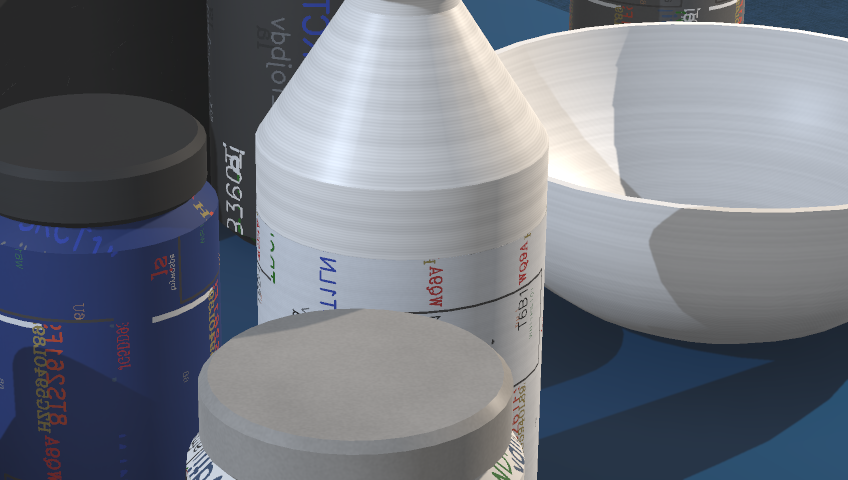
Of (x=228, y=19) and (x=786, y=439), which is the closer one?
(x=786, y=439)

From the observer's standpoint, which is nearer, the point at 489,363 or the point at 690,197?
the point at 489,363

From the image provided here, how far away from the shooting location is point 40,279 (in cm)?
56.4

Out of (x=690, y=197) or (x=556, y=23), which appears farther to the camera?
(x=556, y=23)

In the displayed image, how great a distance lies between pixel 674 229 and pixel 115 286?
0.164 metres

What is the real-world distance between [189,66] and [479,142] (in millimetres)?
297

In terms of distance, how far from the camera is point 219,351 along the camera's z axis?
0.475m

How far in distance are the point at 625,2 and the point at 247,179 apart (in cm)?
16.9

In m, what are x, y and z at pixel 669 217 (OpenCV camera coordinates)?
(0.069, -0.006, 0.636)

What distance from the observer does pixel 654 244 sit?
0.642 m

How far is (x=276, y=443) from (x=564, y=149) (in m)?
0.351

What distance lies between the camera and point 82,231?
562mm

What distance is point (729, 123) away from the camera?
791 mm

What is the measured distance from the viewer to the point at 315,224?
0.511m

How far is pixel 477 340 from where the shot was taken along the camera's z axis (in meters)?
0.481

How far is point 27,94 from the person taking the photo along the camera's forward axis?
2.367 feet

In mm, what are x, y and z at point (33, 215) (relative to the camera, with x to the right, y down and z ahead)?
(-96, -6, 560)
